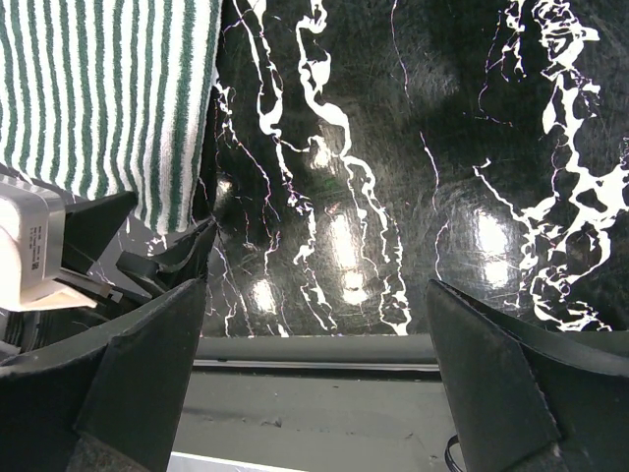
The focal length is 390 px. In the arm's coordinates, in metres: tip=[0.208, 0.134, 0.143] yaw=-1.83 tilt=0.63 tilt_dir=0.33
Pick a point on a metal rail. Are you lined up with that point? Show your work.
Metal rail: pixel (314, 366)
Spot straight below the gripper: (388, 204)
Offset right in the image ≈ -0.058 m
Offset up in the image ≈ -0.156 m
Image right, in the arm's axes = (cos(yaw), sin(yaw)) = (cos(-1.83), sin(-1.83)) = (-0.256, -0.967)
Image up, in the arm's axes = (-sin(yaw), cos(yaw)) = (0.967, -0.256)
Move = offset right × image right + offset up × image up = -0.058 × (-0.256, -0.967) + (-0.156) × (0.967, -0.256) = (-0.136, 0.096) m
New position = tip + move = (0.208, 0.134) + (-0.136, 0.096) = (0.072, 0.230) m
Length of the move = √((-0.136)² + 0.096²) = 0.166 m
Lined up (within 0.02 m)? 0.166 ≥ 0.02, so no
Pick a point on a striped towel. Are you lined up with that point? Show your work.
Striped towel: pixel (98, 98)
Spot straight below the gripper: (388, 204)
Offset right in the image ≈ -0.221 m
Offset up in the image ≈ 0.071 m
Image right, in the arm's axes = (cos(yaw), sin(yaw)) = (cos(-1.83), sin(-1.83)) = (-0.256, -0.967)
Image up, in the arm's axes = (-sin(yaw), cos(yaw)) = (0.967, -0.256)
Move = offset right × image right + offset up × image up = -0.221 × (-0.256, -0.967) + 0.071 × (0.967, -0.256) = (0.125, 0.196) m
New position = tip + move = (0.208, 0.134) + (0.125, 0.196) = (0.333, 0.330) m
Length of the move = √(0.125² + 0.196²) = 0.232 m
Lined up (within 0.02 m)? 0.232 ≥ 0.02, so no
